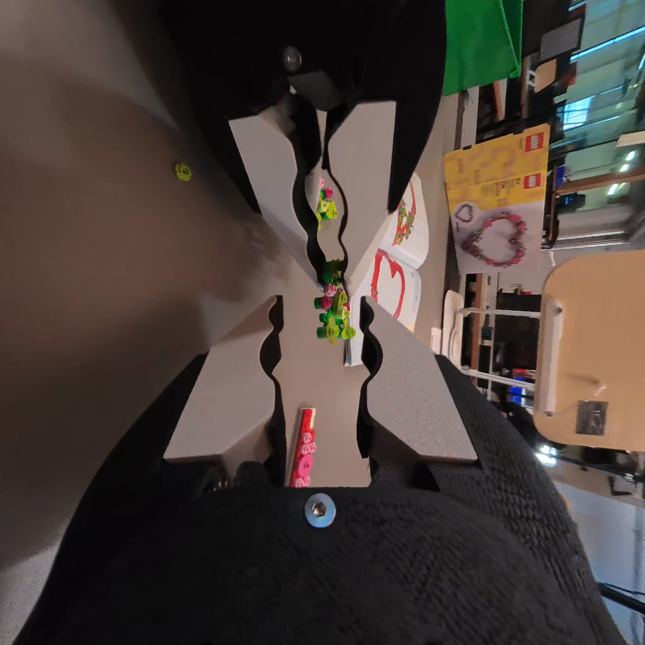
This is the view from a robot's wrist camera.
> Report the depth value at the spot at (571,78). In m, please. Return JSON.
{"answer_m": 4.39}
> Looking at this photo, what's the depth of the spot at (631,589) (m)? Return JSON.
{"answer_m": 4.47}
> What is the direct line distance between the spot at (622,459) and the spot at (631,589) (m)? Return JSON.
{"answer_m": 6.22}
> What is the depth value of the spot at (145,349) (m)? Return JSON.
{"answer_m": 0.12}
